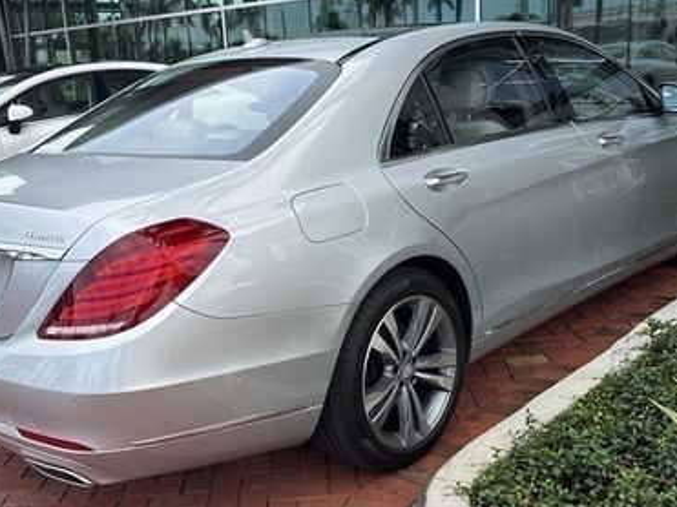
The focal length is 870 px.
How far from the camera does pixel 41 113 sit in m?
7.83

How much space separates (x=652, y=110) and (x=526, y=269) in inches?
62.0

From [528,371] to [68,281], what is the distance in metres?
2.29

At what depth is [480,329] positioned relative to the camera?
334 centimetres

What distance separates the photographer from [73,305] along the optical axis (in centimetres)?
234

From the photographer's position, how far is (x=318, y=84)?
3088 mm

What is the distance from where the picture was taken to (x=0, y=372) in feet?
7.97

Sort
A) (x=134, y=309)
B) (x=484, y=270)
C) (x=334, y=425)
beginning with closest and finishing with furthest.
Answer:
(x=134, y=309) < (x=334, y=425) < (x=484, y=270)

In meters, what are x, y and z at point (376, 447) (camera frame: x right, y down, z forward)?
(0.13, 0.65, 2.91)

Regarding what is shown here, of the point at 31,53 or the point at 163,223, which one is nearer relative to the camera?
the point at 163,223

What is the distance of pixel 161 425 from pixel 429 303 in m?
1.09

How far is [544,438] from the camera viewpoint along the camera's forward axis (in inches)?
110

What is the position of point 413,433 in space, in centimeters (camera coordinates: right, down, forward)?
(26, 64, 307)

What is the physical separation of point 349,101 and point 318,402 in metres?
1.05

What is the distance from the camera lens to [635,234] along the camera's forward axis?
4.26 m

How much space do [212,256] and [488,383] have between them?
71.1 inches

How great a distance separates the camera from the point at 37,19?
22185mm

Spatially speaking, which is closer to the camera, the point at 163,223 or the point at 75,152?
the point at 163,223

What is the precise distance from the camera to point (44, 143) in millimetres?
3780

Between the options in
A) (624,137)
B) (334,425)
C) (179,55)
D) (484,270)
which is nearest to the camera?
(334,425)

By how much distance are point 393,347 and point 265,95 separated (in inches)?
40.7

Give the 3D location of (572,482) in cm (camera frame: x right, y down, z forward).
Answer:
(69, 68, 258)

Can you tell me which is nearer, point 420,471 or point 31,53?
point 420,471
